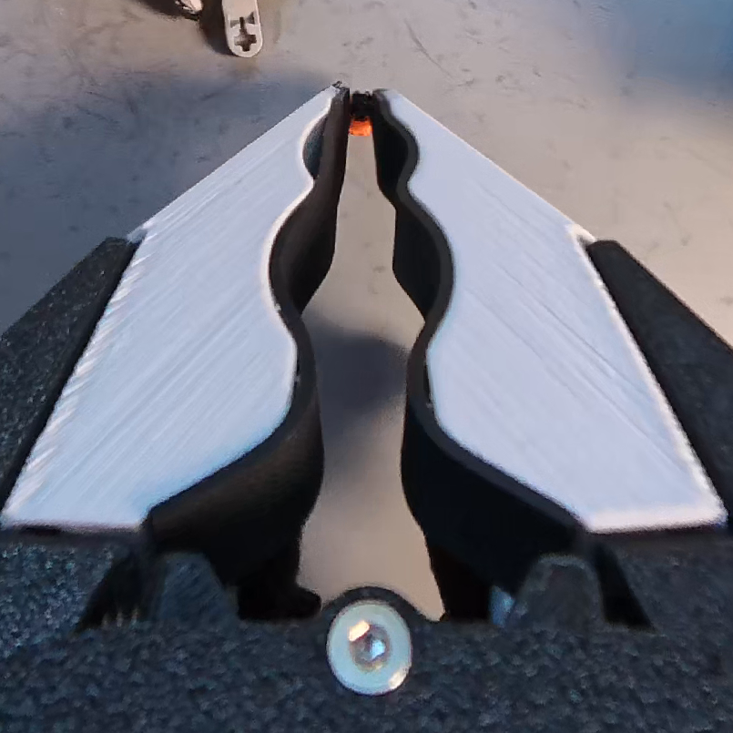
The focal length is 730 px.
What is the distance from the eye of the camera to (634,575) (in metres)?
0.066

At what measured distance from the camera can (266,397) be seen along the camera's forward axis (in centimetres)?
7.8

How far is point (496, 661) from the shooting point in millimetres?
58

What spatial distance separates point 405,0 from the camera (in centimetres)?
15.3

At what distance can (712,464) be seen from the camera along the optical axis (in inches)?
2.88

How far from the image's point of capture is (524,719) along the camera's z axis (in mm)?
56

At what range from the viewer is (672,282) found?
0.529 feet

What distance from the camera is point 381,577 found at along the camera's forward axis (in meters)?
0.160
